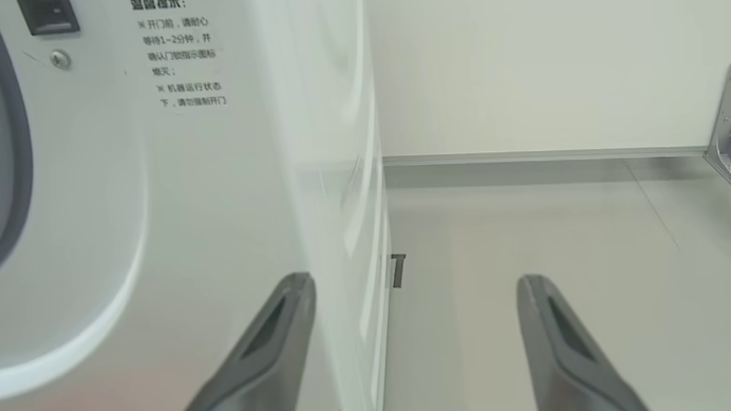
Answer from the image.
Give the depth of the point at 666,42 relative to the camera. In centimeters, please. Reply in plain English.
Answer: The distance from the camera to the point at 666,42 is 72.2 centimeters.
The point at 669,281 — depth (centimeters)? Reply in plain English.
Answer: Measured from the camera, the point at 669,281 is 64.4 centimeters away.
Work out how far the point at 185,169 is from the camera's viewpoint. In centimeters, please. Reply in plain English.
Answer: The camera is separated from the point at 185,169 by 22.9 centimeters.
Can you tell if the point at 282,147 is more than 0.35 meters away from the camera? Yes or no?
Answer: no
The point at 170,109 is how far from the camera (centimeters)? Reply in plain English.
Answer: Looking through the camera, the point at 170,109 is about 21.4 centimeters away.
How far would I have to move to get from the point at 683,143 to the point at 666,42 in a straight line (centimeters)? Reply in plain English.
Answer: The 3D distance between the point at 683,143 and the point at 666,42 comes to 17.4 centimeters.
